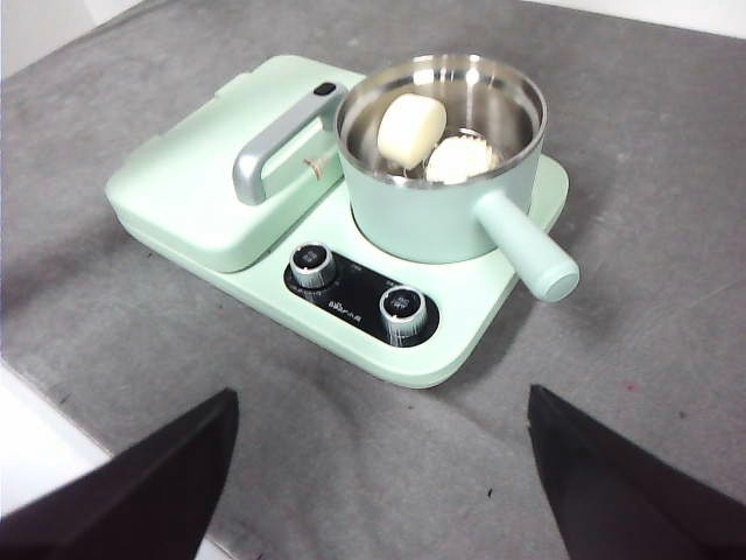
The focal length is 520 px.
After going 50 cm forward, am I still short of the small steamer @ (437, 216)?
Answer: No
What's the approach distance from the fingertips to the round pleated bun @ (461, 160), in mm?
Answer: 314 mm
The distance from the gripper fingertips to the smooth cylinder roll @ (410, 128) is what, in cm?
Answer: 32.9 cm
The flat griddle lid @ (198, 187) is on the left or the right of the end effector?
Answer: Left
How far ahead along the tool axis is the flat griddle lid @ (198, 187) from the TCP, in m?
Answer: 0.337 m
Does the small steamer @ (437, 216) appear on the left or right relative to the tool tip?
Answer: Right
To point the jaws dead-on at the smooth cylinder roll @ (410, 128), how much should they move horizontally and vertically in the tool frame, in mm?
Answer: Right 22 mm, then up 32 mm
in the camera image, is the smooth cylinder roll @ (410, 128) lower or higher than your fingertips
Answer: Higher
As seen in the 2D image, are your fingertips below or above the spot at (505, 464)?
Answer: Above
